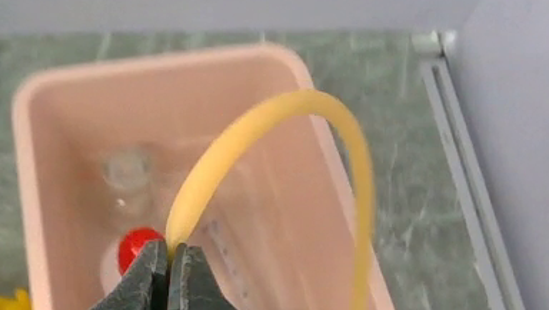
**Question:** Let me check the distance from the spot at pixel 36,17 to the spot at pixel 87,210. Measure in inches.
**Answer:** Approx. 8.4 in.

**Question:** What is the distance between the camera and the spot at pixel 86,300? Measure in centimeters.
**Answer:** Approx. 43.1 cm.

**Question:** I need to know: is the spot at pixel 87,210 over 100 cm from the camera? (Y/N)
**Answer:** N.

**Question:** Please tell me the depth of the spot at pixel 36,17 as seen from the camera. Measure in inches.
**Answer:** Approx. 23.5 in.

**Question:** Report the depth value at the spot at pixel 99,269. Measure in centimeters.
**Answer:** Approx. 49.4 cm.

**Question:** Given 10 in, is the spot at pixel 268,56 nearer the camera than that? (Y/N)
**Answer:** N.

